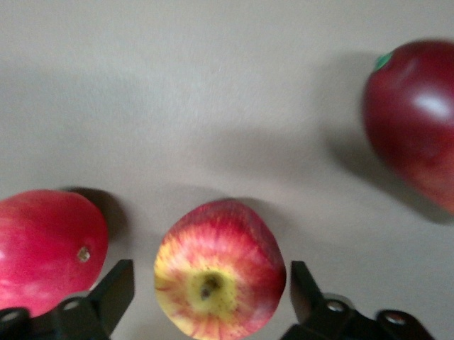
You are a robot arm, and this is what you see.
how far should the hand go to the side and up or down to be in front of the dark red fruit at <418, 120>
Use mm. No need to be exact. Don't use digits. right by ninety-three millimetres, then up by eighty-nine millimetres
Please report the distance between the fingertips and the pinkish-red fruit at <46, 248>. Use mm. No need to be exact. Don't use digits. ninety-one millimetres
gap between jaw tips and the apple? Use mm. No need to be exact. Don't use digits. thirty-seven millimetres
